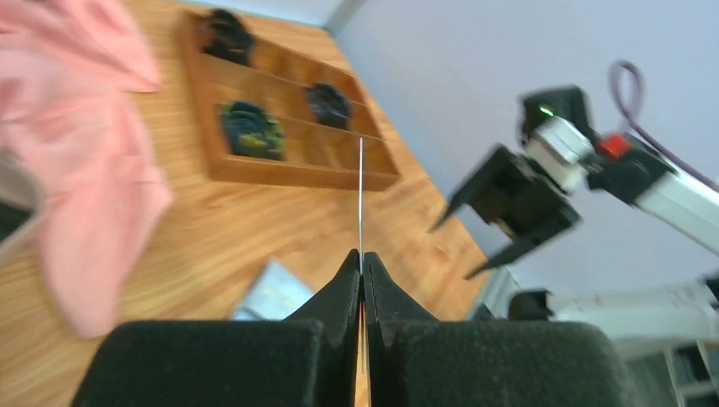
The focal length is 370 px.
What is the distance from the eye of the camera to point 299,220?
0.52 metres

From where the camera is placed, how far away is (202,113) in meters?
0.46

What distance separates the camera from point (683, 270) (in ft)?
2.36

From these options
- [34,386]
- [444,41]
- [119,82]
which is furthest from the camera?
[444,41]

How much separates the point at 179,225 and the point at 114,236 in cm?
6.6

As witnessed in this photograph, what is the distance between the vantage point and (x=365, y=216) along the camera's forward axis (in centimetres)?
62.4

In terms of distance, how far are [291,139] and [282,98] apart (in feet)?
0.26

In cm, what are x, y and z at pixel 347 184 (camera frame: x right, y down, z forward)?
(-3.1, -3.8, 60.8)

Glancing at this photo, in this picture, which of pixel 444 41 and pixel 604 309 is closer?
pixel 604 309

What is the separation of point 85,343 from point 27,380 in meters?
0.04

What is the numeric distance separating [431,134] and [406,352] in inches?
35.30

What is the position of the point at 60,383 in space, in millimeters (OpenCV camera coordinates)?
(-227, 131, 270)

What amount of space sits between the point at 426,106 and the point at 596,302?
0.56 meters

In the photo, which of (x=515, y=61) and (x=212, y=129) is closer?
(x=212, y=129)

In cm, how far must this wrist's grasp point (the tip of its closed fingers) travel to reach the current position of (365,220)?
46.9

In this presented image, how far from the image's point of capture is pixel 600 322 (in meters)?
0.51

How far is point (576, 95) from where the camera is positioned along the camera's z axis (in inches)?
15.92

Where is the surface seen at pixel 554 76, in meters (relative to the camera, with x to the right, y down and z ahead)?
(0.380, -0.263, 0.730)

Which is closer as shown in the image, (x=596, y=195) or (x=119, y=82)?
(x=119, y=82)

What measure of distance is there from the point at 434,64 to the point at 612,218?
50.9 centimetres

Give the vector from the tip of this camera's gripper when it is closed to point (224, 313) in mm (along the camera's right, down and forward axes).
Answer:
(-146, 91, 229)

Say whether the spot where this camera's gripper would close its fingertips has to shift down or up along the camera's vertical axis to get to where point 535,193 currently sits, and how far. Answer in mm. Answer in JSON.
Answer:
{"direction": "up", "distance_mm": 33}

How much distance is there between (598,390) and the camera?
30 mm

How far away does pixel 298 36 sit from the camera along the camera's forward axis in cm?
79.8

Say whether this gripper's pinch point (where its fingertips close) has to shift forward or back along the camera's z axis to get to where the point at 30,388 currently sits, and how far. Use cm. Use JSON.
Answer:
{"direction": "forward", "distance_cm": 10.9}

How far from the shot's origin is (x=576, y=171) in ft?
1.17

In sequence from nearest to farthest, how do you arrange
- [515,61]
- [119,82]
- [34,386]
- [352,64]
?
[34,386] → [119,82] → [515,61] → [352,64]
